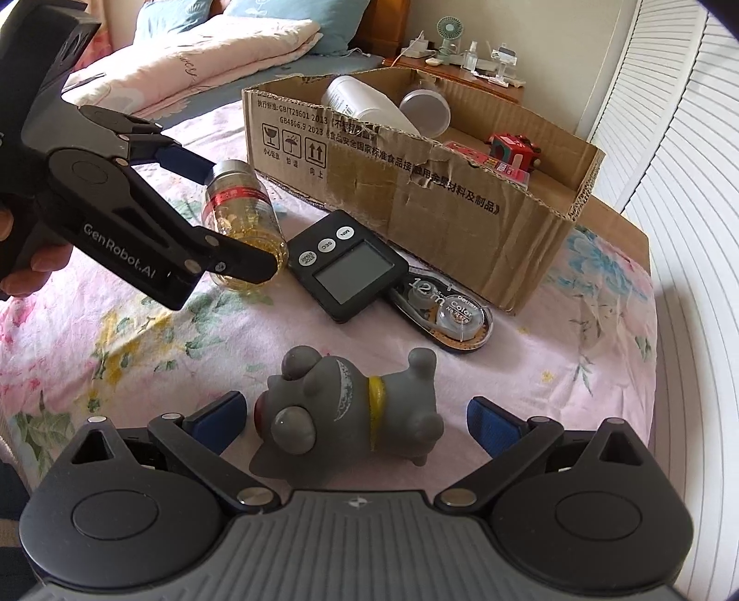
A scanner reads this picture one horizontal line at a time, beginning with the top line. Which of the grey toy dog at pixel (351,415) or the correction tape dispenser at pixel (447,315) does it reach first?
Answer: the correction tape dispenser
If the gripper always grabs whichever remaining object is closest to the camera, would it grab the grey toy dog at pixel (351,415) earlier than the correction tape dispenser at pixel (447,315)?
Answer: yes
